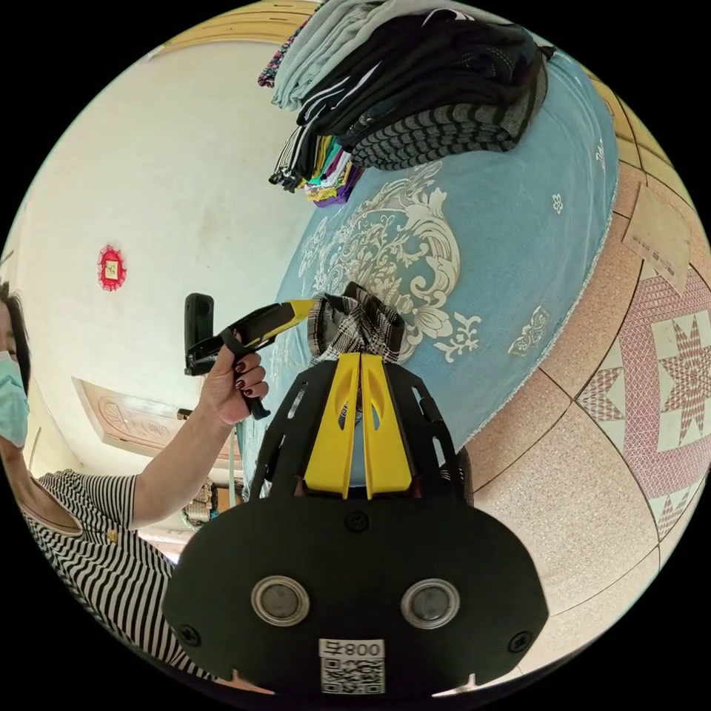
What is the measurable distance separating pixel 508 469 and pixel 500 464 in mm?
33

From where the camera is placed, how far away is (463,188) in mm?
160

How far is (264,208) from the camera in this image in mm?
758

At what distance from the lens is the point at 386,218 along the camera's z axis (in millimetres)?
278

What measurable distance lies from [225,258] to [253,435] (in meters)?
0.900

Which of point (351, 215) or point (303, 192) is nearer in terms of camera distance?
point (351, 215)

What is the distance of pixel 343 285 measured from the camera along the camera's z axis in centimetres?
36.8

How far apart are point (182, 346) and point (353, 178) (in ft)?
4.186

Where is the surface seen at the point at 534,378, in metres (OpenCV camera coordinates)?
(0.521, 0.051, 0.487)

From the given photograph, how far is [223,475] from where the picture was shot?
198.3 cm

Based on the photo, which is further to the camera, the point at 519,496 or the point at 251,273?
the point at 251,273

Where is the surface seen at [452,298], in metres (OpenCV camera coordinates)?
(0.094, -0.062, 0.192)

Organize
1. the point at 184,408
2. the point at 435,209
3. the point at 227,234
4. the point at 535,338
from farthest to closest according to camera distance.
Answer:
the point at 184,408
the point at 227,234
the point at 535,338
the point at 435,209

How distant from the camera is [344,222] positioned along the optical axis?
0.444 m

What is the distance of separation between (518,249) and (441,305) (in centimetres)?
10.5

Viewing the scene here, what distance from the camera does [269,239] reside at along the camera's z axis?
2.830 feet

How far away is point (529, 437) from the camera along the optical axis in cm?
47.1

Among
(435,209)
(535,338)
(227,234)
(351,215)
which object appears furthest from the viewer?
(227,234)

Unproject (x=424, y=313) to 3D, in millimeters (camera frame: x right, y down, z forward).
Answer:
(68, -49, 205)

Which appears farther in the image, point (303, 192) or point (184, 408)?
point (184, 408)

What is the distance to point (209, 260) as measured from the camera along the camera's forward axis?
803mm

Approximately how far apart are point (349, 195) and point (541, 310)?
0.553 metres

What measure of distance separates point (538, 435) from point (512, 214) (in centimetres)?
60.2
